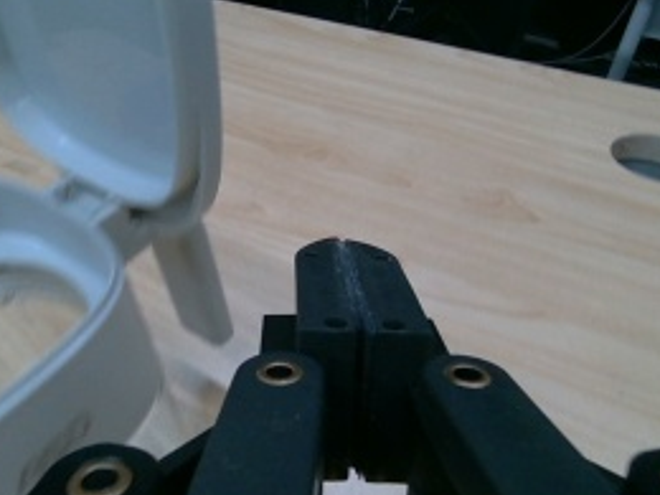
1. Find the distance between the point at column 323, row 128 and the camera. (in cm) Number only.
36.0
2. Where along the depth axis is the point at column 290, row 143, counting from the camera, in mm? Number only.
346
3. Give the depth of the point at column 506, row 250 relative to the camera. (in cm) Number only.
27.7
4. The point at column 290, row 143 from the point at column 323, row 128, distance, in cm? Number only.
2.7
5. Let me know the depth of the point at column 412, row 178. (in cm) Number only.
32.0
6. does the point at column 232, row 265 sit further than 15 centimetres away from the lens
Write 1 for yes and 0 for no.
1
